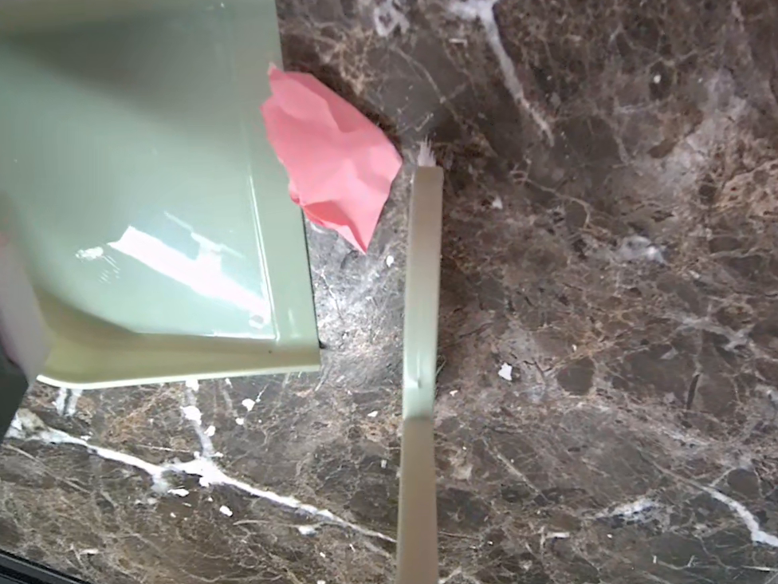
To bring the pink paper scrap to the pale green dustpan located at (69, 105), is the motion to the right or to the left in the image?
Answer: Left
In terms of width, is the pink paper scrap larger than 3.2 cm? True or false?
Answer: True
